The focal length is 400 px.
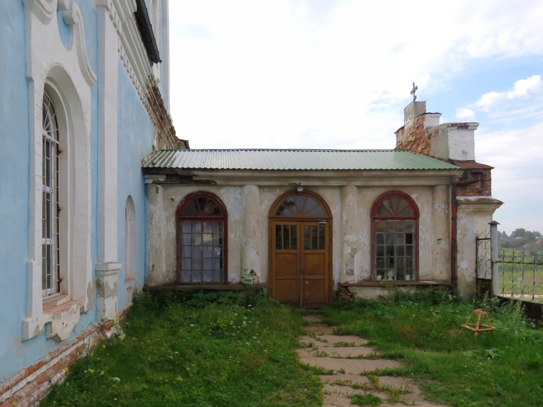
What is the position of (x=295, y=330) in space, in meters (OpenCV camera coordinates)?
(0.42, 2.20, 7.01)

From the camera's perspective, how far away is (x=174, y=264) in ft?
29.4

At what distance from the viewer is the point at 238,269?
901 centimetres

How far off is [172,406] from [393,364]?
3114 millimetres

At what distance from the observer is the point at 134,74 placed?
7617 mm

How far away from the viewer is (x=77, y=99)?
4766 millimetres

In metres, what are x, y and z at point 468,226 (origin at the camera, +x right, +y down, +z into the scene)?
(4.54, 0.52, 9.28)

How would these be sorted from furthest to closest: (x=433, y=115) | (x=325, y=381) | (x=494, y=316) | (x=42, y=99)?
(x=433, y=115), (x=494, y=316), (x=325, y=381), (x=42, y=99)

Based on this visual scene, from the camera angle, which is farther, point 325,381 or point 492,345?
point 492,345

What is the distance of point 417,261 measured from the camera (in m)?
9.35

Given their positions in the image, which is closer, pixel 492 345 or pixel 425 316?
pixel 492 345

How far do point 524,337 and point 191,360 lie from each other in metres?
4.90

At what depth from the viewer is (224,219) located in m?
9.06

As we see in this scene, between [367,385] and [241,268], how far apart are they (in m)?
4.61

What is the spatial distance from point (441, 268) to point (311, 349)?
181 inches

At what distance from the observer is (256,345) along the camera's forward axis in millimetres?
5809

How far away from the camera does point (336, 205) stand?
9.32m

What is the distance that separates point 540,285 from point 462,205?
232cm

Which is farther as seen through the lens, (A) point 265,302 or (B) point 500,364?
(A) point 265,302

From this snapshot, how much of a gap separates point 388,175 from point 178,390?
6595 millimetres

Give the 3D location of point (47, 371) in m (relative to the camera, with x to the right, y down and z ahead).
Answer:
(-2.13, 1.60, 3.84)

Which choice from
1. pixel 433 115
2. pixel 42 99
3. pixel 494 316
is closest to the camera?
pixel 42 99

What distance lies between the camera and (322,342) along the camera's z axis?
6.57 m
